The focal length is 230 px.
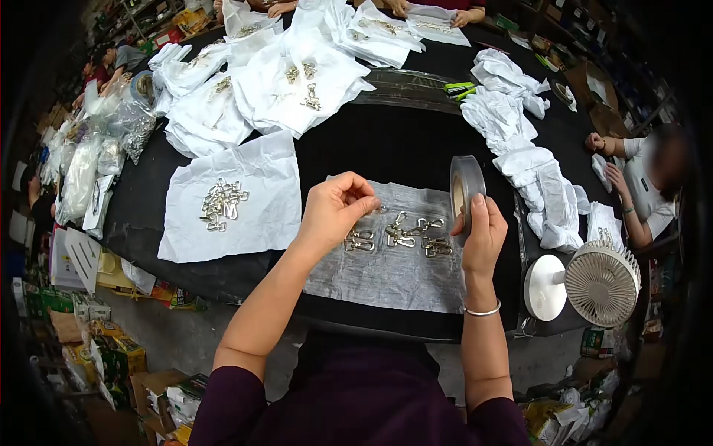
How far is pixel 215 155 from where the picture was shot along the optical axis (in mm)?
428

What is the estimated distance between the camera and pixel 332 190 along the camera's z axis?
282 mm

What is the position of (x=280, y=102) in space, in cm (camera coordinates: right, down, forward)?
(-15.7, -27.0, 44.7)

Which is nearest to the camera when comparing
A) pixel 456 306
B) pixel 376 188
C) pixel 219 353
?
pixel 219 353

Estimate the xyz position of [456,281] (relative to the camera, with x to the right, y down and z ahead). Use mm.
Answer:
(184, 103, 355)

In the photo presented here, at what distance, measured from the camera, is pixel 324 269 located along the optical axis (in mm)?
365

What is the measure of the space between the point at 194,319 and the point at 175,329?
15.4cm

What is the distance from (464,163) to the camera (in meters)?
0.280

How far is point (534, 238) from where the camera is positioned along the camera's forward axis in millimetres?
368

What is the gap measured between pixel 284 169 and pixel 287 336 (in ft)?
2.977

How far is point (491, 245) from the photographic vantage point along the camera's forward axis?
0.803ft

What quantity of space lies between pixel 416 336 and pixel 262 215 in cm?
34.2

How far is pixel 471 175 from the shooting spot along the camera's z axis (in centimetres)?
27.2

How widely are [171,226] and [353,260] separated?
40.6 centimetres

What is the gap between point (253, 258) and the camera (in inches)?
14.46

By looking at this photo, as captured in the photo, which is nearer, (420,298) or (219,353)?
(219,353)

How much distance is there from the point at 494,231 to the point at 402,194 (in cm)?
18.6

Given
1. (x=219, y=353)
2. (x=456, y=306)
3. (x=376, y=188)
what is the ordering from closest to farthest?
(x=219, y=353), (x=456, y=306), (x=376, y=188)

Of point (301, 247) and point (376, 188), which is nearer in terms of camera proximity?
point (301, 247)

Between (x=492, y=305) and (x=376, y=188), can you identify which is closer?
(x=492, y=305)

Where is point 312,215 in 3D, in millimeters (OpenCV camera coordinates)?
(-48, -7, 285)

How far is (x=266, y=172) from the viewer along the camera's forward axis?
0.421 metres

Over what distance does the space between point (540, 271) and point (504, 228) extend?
0.210 metres
